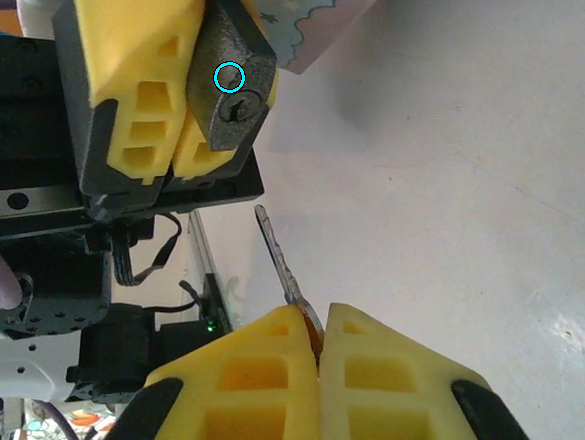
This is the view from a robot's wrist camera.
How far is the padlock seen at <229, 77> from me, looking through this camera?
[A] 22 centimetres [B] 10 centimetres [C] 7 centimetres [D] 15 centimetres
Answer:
B
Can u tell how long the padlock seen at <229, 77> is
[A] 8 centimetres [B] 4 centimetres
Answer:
B
